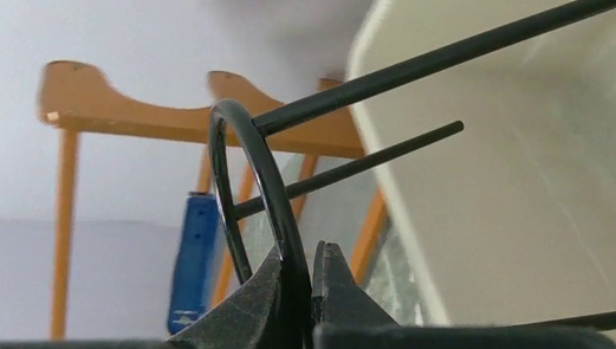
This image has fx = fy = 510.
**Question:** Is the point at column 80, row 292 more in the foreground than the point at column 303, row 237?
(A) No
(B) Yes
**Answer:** (A)

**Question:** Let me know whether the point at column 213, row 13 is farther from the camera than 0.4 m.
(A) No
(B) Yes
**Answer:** (B)

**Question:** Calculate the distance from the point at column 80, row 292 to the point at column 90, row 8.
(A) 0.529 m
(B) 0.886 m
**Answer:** (A)

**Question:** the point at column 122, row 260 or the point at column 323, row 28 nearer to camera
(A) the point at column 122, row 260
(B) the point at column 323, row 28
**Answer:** (B)

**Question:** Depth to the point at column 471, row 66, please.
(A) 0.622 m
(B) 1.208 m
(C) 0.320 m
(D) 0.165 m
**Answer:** (C)

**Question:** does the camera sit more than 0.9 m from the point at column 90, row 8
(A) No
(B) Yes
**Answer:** (A)

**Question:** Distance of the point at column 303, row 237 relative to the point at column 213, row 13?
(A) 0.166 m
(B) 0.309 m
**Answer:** (B)

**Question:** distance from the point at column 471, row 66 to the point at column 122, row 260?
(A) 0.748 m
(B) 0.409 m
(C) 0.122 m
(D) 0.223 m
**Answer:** (A)

